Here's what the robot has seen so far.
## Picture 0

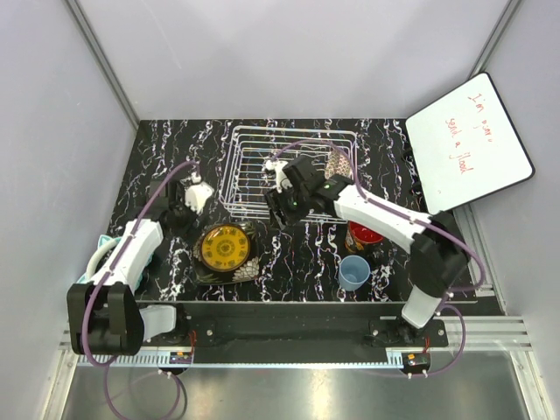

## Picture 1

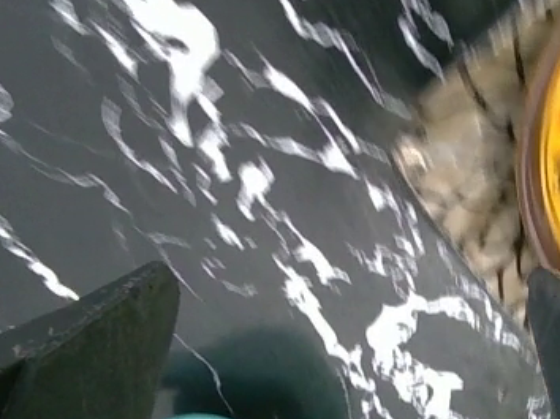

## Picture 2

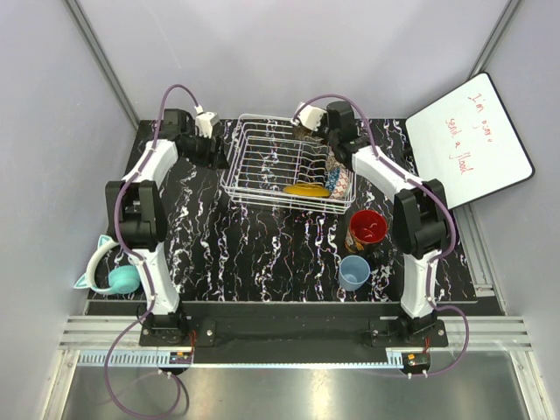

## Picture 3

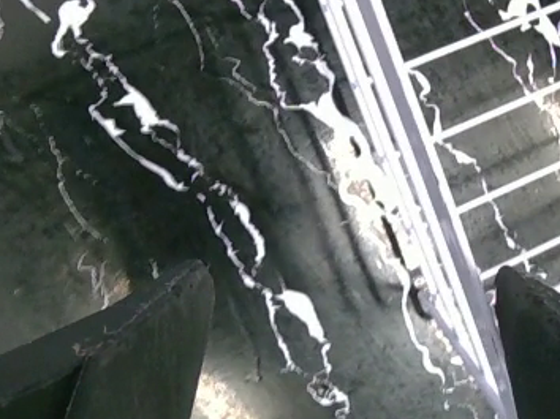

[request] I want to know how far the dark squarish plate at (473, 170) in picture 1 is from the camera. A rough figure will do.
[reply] Maybe 187mm.
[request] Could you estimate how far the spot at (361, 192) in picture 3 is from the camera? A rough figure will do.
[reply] The camera is 249mm from the spot at (361, 192) in picture 3.
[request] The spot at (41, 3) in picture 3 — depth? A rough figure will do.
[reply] The camera is 224mm from the spot at (41, 3) in picture 3.
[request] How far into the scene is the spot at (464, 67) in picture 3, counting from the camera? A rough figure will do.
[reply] That's 249mm.
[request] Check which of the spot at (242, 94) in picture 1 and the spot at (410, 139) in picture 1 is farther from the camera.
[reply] Probably the spot at (242, 94) in picture 1.
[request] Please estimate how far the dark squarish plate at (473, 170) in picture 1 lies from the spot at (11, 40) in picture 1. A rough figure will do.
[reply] Estimated: 188mm.
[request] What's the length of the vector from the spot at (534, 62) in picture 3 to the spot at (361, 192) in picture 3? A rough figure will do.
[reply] Somewhere around 95mm.
